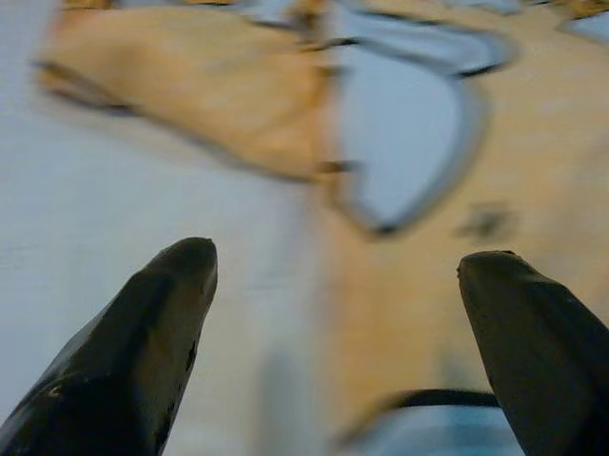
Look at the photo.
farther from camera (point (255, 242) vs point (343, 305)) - point (255, 242)
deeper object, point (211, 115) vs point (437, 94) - point (211, 115)
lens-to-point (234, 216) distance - 23.2 cm
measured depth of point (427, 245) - 18.1 cm
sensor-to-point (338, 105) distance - 21.1 cm
